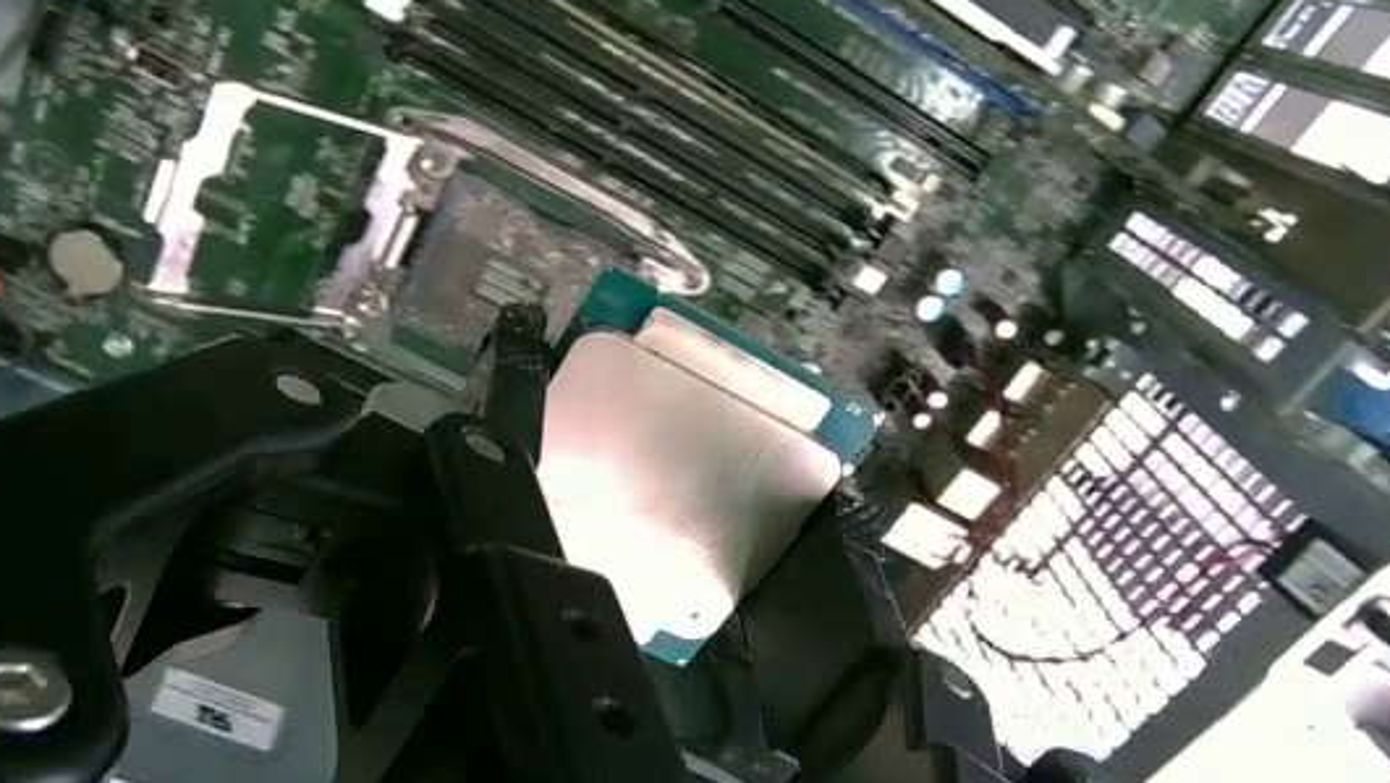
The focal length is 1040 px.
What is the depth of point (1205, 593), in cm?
23.6
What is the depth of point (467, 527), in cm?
9.5
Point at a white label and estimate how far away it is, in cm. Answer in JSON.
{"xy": [192, 700], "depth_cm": 25.0}
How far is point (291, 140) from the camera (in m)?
0.29
